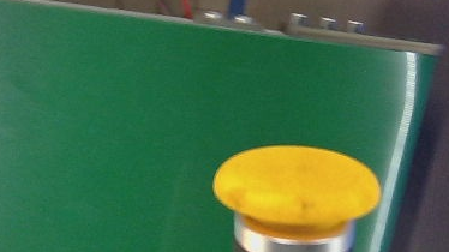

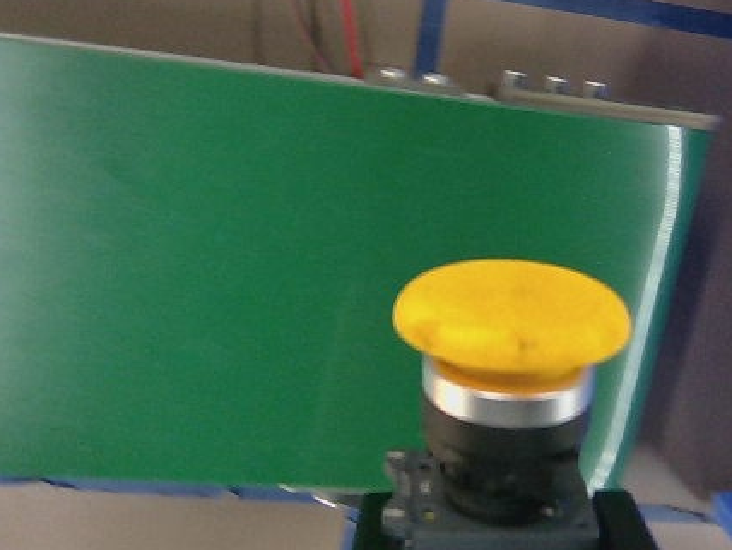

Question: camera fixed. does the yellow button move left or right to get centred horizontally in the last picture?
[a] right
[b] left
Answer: b

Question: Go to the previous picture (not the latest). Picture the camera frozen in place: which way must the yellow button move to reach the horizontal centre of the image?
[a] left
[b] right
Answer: a

